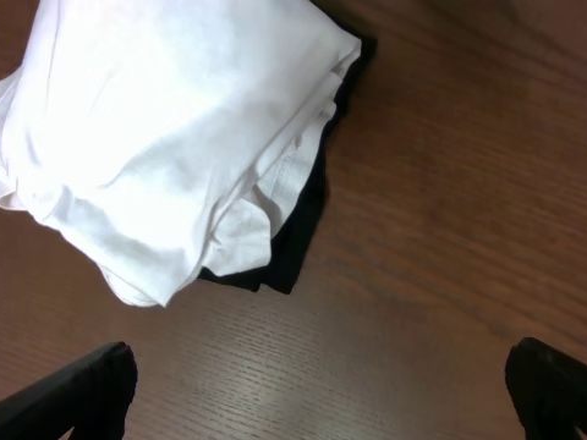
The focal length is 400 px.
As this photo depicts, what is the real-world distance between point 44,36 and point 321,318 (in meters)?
0.247

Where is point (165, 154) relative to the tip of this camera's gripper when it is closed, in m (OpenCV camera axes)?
(-0.078, -0.071, 0.134)

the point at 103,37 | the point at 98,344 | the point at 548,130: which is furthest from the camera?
the point at 98,344

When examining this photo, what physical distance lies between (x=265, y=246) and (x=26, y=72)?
171 millimetres

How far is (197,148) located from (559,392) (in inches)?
7.91

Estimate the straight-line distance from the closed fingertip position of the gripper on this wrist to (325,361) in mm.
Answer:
213

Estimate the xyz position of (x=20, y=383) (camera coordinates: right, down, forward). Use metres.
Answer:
(-0.210, 0.126, 0.319)

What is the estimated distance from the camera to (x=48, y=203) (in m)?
0.249

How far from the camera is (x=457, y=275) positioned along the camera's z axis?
0.286 metres

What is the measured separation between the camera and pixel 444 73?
0.954ft

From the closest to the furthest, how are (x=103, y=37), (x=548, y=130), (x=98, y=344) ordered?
(x=103, y=37)
(x=548, y=130)
(x=98, y=344)

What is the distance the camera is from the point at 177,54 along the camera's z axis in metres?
0.216

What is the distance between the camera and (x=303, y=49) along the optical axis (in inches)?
8.76

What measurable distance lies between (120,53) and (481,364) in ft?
1.016

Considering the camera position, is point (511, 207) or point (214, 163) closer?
point (214, 163)

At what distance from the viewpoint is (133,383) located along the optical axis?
0.321 ft

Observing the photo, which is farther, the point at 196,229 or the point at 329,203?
the point at 329,203

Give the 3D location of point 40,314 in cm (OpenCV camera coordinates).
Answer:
(-19.4, 7.3, 31.9)

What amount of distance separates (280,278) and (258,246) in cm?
5.4

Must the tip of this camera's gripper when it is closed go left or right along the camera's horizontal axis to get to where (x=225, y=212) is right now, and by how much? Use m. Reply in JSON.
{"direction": "left", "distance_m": 0.046}

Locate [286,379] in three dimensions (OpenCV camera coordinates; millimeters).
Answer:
(-5, 119, 297)

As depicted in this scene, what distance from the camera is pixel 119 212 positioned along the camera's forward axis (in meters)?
0.243

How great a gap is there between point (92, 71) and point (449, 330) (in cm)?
28.4

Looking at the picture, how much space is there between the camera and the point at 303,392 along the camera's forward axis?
0.296 meters

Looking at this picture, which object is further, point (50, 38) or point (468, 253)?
point (468, 253)

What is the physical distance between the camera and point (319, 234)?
0.298 meters

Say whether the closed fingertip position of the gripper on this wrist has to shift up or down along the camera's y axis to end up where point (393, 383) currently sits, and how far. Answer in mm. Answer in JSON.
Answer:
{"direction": "down", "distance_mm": 87}
